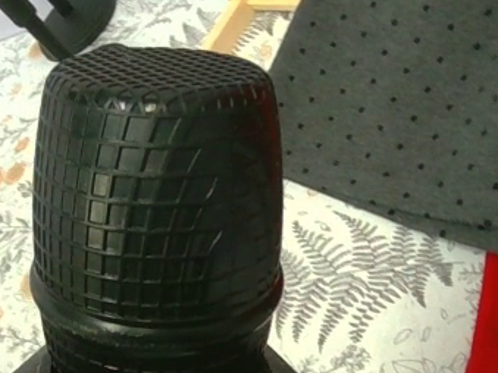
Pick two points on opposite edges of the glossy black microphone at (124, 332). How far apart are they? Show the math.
Real size ≈ 3.7 cm
Edges: (44, 332), (268, 332)
Size in the image = 268 - 44 = 224 px
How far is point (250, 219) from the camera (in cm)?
9.5
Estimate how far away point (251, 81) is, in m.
0.092
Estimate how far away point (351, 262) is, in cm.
41.4
